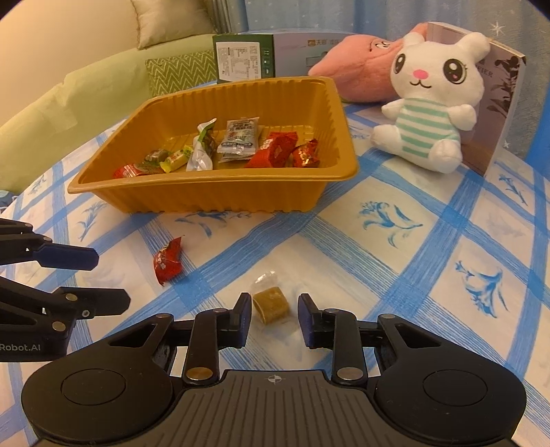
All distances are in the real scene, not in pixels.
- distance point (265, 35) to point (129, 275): 414 millimetres.
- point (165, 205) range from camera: 234 millimetres.
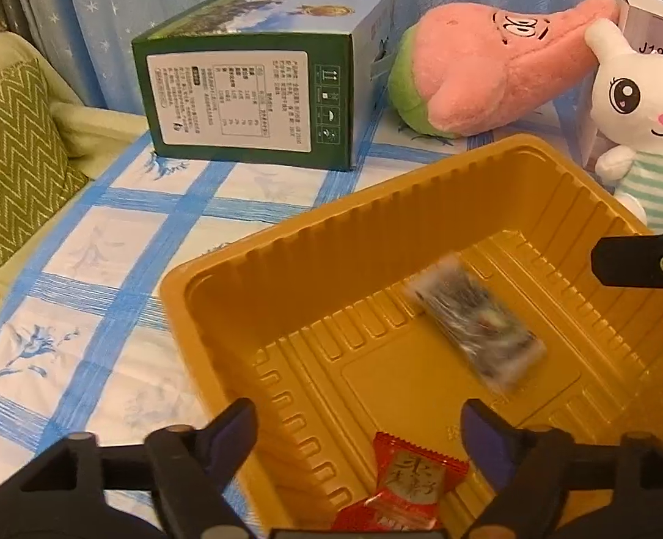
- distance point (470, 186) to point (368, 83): 168 millimetres.
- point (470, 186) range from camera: 290 millimetres.
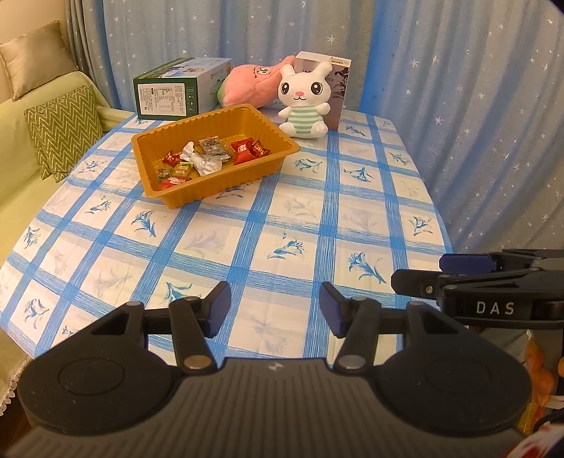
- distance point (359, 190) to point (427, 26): 581 millimetres.
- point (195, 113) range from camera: 620 millimetres.
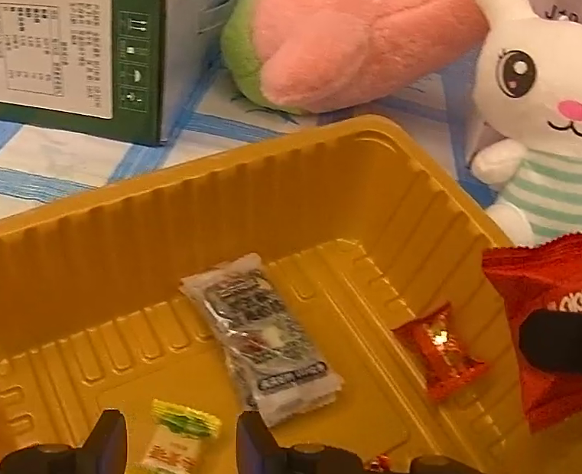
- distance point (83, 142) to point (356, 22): 212 millimetres.
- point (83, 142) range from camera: 382 millimetres.
